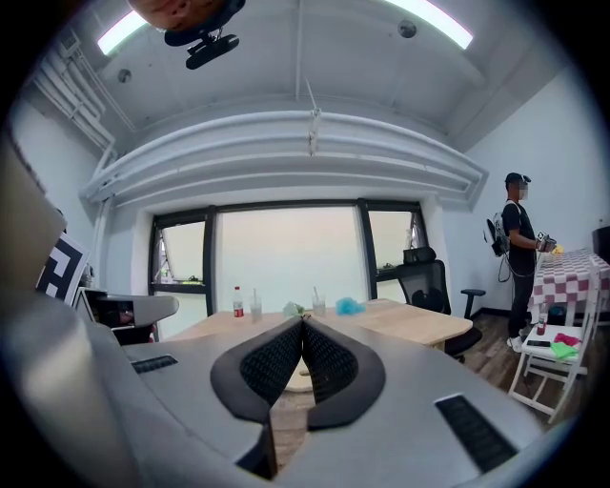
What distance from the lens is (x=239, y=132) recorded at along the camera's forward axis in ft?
2.63

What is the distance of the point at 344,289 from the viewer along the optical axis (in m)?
1.42

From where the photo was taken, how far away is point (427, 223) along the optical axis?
1.51 meters

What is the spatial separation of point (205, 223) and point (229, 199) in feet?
1.21

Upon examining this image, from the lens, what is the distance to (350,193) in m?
1.42

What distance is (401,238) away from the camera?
5.612 feet

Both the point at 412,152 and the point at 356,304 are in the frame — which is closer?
the point at 356,304

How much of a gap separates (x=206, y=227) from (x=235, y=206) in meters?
0.38

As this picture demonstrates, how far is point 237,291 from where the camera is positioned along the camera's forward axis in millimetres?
814

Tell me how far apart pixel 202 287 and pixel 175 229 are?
842 mm

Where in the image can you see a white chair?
(558,367)

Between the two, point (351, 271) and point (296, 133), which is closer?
point (296, 133)

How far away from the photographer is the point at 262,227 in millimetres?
1462

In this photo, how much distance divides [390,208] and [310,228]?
1029 mm

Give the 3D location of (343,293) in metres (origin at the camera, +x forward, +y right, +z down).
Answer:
(1.410, 0.394, 0.514)

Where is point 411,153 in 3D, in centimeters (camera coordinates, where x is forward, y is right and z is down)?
(105.4, 100.8, -85.1)

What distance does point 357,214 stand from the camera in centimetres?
155.4

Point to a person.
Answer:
[519,253]

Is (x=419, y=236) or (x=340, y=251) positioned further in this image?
(x=419, y=236)
